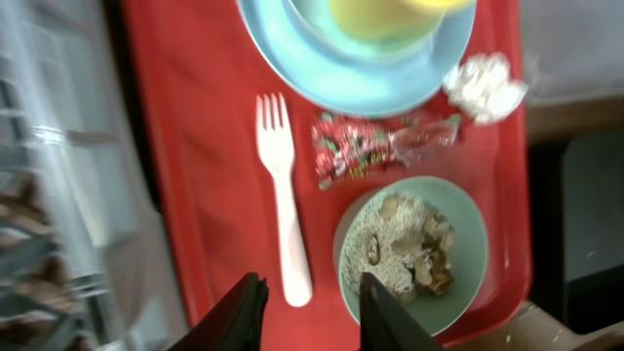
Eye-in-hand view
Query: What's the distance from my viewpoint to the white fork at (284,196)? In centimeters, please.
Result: 23.4
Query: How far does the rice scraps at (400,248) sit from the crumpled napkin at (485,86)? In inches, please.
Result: 5.4
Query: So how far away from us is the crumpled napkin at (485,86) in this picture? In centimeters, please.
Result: 23.4
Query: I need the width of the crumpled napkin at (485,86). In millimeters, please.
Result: 51
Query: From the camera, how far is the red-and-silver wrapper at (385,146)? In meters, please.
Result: 0.250
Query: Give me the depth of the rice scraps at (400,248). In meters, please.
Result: 0.248
